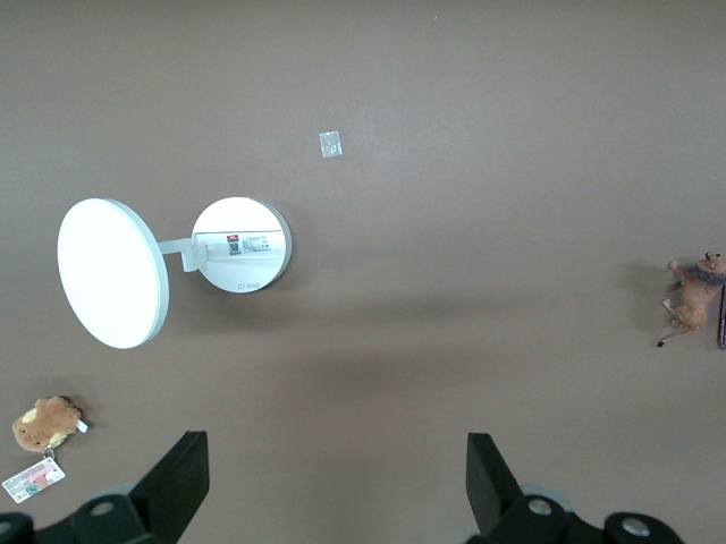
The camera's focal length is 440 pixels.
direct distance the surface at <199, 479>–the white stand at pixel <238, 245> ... 0.42 metres
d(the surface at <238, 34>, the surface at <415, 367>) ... 0.47 metres
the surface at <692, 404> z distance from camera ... 0.57 metres
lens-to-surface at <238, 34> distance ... 0.53 metres
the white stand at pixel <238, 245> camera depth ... 0.54 metres
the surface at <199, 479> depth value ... 0.14 metres
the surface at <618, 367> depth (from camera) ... 0.57 metres
